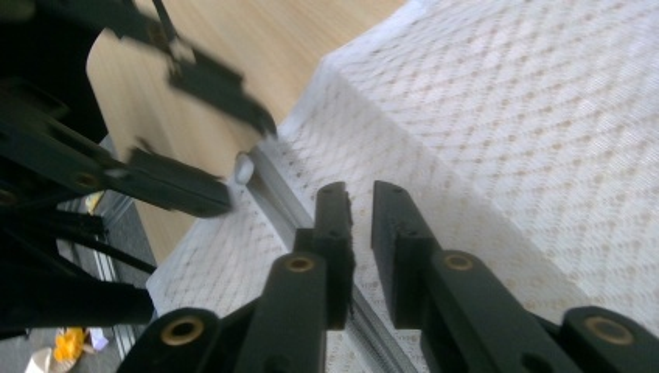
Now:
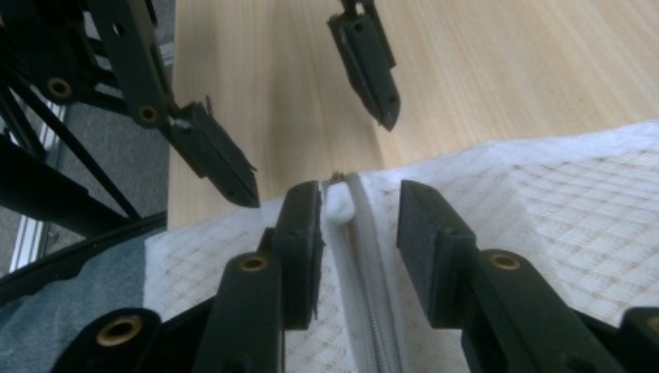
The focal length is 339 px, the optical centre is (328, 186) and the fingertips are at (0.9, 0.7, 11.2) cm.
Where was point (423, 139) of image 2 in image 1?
[287, 81]
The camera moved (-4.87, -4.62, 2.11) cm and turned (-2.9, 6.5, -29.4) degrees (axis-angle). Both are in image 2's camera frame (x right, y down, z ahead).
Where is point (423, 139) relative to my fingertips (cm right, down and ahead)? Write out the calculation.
In image 1: (287, 81)
Lens distortion: small
Without the rotation = (287, 81) rotated by (2.9, -6.5, 29.4) degrees = (311, 45)
Shift in x = 311 − 423 = -112 px
Pixels from centre = 311 − 328 = -17 px
Depth = (focal length × move right − pixels from centre × move ahead) / shift = (339 × (-4.87) − (-17) × 2.11) / (-112) = (-1650.93 − (-35.87)) / (-112) = -1615.06 / (-112) = 14.4 cm
Right of the camera = (x − centre x) × depth / focal length = (423 − 328) × 14.4 / 339 = 4.0 cm
Down from the camera = (y − centre y) × depth / focal length = (139 − 186) × 14.4 / 339 = -2.0 cm
From the fingertips = (right, down, depth) − fingertips = (4.0, -2.0, 14.4) − (0.9, 0.7, 11.2) = (3.1, -2.7, 3.2) cm
Between the fingers? no
